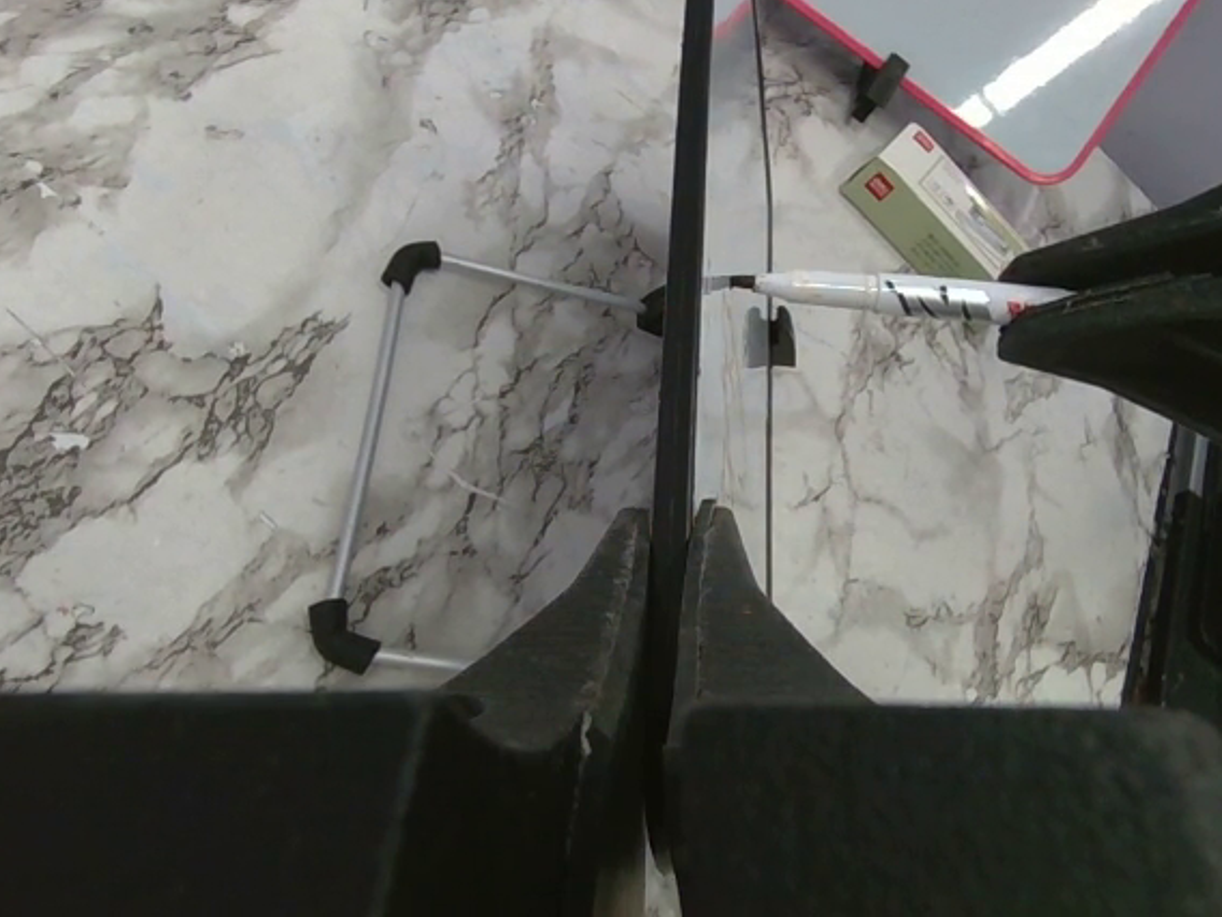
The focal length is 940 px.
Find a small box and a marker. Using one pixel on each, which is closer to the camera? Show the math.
Small box: at (908, 190), depth ≈ 49.1 cm
Marker: at (889, 293), depth ≈ 22.1 cm
Comparison: 22.1 < 49.1
Answer: marker
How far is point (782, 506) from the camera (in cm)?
39.4
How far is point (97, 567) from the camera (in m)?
0.255
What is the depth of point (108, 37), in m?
0.322
